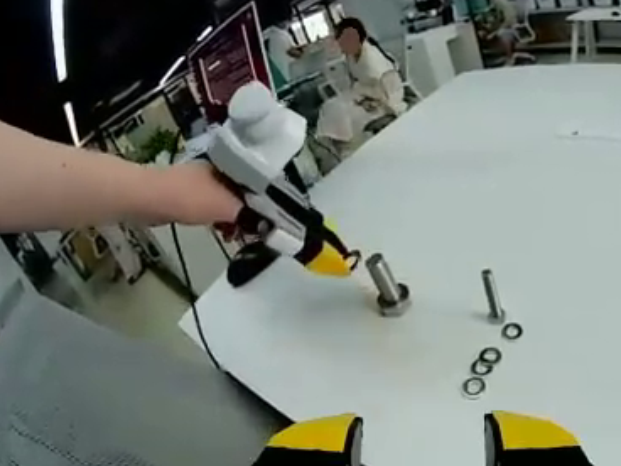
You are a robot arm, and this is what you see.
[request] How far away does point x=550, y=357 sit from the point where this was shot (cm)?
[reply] About 22.5 cm from the camera.
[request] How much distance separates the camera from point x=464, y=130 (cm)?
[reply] 66.2 cm or so.
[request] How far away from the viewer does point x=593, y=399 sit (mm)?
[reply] Depth: 177 mm.
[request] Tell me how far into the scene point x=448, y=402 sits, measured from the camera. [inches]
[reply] 9.7 in from the camera.
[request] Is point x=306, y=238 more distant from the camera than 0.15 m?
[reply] Yes.
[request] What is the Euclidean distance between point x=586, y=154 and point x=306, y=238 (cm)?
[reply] Roughly 43.7 cm.
